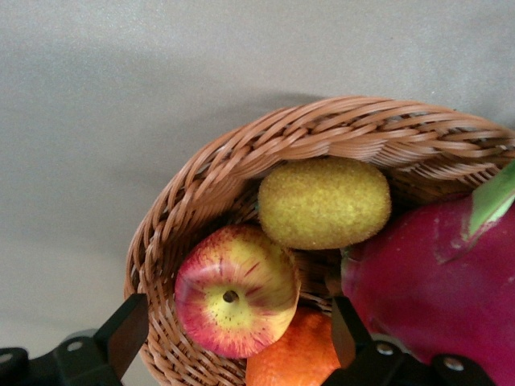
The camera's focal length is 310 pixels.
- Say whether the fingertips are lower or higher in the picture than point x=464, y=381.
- higher
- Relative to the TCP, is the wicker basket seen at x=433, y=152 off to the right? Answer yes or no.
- yes
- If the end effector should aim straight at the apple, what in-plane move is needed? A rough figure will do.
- 0 mm left, 20 mm up
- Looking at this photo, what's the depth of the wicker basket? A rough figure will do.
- 143 mm
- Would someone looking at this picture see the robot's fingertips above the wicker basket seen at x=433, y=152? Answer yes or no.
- no
